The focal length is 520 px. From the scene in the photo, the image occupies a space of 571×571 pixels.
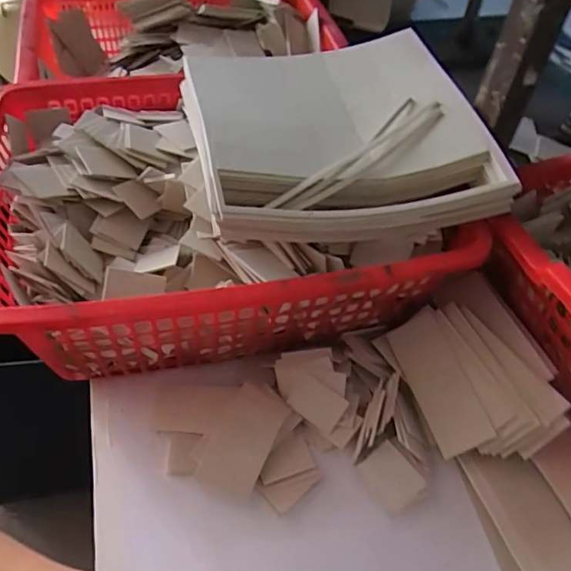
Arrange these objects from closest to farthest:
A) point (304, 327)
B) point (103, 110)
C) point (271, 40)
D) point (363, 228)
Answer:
point (363, 228), point (304, 327), point (103, 110), point (271, 40)

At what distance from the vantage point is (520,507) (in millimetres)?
467

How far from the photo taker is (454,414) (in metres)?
0.490

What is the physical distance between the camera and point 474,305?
0.562 metres

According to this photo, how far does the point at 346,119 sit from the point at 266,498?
0.379 m

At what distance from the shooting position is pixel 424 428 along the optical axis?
1.708ft

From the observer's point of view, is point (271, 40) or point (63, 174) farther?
point (271, 40)

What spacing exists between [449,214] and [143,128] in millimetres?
350

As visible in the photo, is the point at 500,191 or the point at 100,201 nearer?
the point at 500,191

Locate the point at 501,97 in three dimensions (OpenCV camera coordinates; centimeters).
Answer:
(20.4, -17.7, 48.8)

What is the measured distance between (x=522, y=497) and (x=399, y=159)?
13.25 inches

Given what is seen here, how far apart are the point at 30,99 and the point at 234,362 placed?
0.383 metres

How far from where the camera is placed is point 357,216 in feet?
1.535

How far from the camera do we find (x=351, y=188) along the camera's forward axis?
48.5 centimetres

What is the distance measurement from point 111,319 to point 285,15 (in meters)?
0.634

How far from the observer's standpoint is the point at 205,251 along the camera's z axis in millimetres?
504

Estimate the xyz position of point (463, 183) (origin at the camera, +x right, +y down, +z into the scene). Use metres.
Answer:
(0.177, -0.101, 0.515)

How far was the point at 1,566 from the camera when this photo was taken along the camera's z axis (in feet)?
0.987

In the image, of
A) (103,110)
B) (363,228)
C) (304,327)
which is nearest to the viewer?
(363,228)

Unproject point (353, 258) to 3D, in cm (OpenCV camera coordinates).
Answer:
(6.8, -2.7, 51.3)

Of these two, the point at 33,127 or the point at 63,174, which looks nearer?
the point at 63,174

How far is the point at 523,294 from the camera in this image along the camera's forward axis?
522 mm

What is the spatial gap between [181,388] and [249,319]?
117mm
